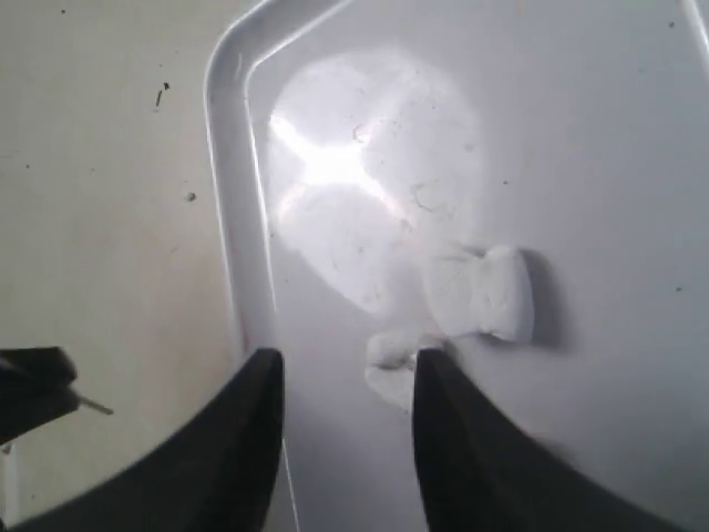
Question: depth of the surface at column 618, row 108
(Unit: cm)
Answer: 14.5

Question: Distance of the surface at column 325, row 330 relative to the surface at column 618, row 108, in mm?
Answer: 121

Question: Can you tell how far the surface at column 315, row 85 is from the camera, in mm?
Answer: 215

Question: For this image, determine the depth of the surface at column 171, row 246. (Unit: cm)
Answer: 27.1

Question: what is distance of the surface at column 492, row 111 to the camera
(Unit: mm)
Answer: 168

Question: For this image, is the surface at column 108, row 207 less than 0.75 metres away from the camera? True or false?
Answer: True.

